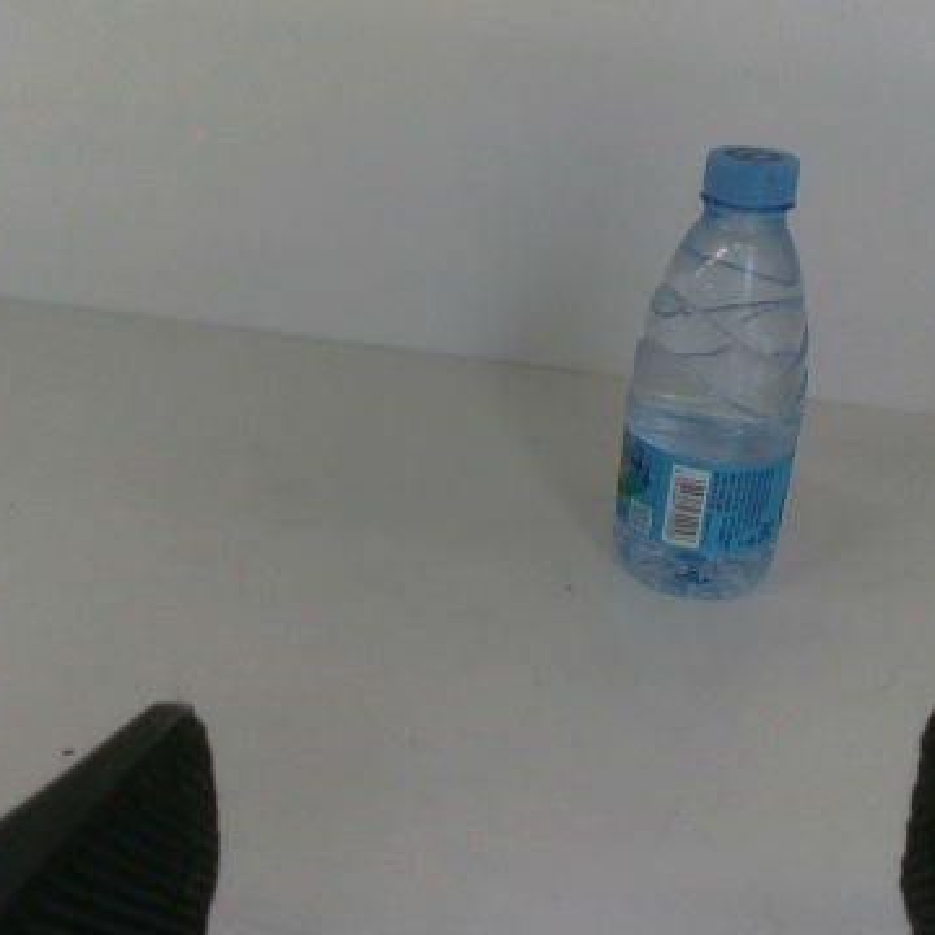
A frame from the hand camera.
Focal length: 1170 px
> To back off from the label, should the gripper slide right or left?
Left
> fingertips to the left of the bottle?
Yep
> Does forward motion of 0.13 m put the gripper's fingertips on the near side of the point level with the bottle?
Yep
